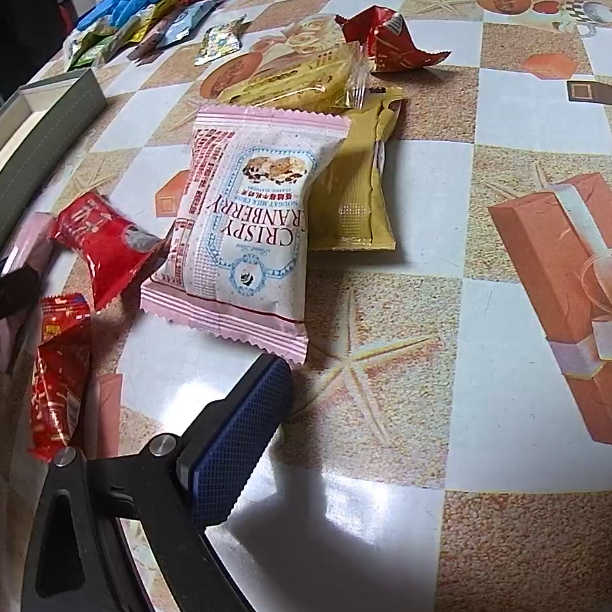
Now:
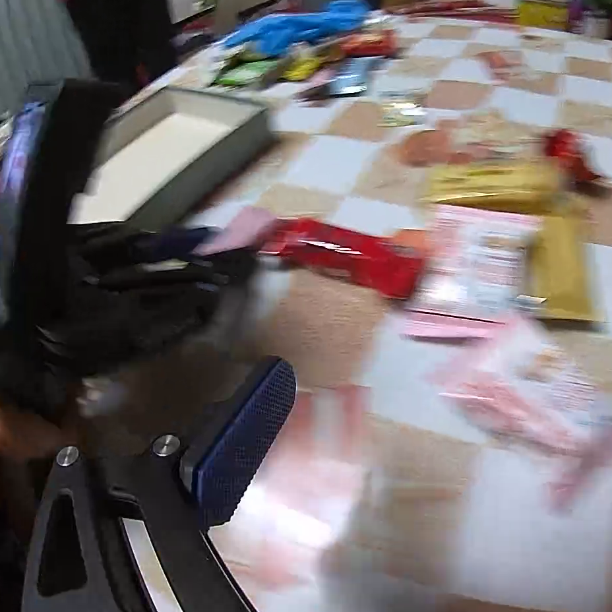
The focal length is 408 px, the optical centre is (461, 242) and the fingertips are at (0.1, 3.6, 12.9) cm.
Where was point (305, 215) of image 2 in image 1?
[99, 182]
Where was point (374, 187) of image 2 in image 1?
[170, 131]
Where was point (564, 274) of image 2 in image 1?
[354, 185]
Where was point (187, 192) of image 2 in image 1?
[16, 188]
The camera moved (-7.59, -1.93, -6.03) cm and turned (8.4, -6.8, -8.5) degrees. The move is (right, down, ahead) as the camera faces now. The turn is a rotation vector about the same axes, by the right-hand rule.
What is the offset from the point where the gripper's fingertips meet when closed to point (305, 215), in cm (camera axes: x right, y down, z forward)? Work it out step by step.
In image 1: (99, 182)
Lens distortion: too large to triangulate
Depth by eye ≈ 24.8 cm
Right of the camera ≈ -10.0 cm
Down from the camera ≈ -1.7 cm
From the fingertips = (right, down, depth) − fingertips = (-10.0, -1.7, 24.8) − (0.1, 3.6, 12.9) = (-10.1, -5.3, 11.9) cm
Between the fingers? no
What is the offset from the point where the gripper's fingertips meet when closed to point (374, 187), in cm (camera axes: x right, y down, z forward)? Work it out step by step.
In image 1: (170, 131)
Lens distortion: too large to triangulate
Depth by eye ≈ 26.8 cm
Right of the camera = (x − centre x) × depth ÷ focal length = (374 − 461) × 26.8 ÷ 408 = -5.7 cm
Down from the camera = (y − centre y) × depth ÷ focal length = (187 − 242) × 26.8 ÷ 408 = -3.6 cm
From the fingertips = (right, down, depth) − fingertips = (-5.7, -3.6, 26.8) − (0.1, 3.6, 12.9) = (-5.8, -7.2, 13.9) cm
Between the fingers? no
